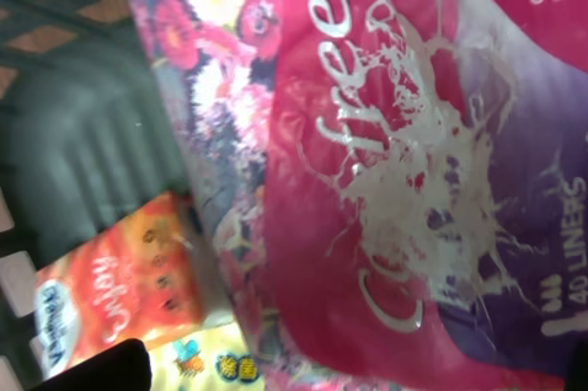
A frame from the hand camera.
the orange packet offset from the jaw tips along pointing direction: 2 inches.
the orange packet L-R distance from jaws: Left 4 inches.
